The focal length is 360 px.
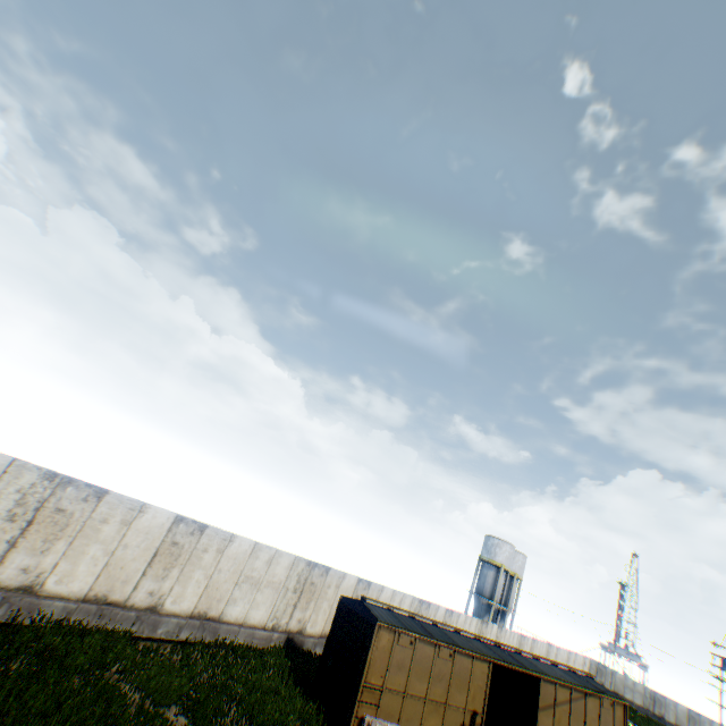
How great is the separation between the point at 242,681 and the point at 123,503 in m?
7.12

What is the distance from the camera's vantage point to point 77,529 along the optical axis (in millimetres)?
10602

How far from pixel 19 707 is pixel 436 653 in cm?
1131

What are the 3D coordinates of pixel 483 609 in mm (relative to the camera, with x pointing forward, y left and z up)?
(47250, -15725, -32115)

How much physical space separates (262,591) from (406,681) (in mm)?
6510

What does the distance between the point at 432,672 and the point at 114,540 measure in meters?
11.4

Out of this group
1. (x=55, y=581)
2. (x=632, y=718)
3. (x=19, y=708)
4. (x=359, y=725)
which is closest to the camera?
(x=19, y=708)

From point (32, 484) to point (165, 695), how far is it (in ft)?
21.9

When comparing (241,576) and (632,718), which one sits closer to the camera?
(241,576)

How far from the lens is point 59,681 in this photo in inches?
324

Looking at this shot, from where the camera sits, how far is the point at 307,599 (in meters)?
16.9

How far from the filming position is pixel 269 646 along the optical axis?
15.4m

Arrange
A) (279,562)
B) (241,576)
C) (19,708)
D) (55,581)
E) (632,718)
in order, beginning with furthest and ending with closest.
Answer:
1. (632,718)
2. (279,562)
3. (241,576)
4. (55,581)
5. (19,708)

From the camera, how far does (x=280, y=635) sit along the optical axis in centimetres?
1578

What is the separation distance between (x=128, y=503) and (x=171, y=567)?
9.55 ft

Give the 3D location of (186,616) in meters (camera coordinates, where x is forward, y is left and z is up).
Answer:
(12.91, 6.28, -9.02)

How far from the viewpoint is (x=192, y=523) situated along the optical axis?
1298 centimetres

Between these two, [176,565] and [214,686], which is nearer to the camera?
[214,686]

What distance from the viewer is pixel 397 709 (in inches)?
458

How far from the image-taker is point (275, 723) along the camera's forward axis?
410 inches

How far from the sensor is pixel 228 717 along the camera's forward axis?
10234 mm

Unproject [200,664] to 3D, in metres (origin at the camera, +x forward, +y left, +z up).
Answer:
(11.31, 5.07, -9.39)
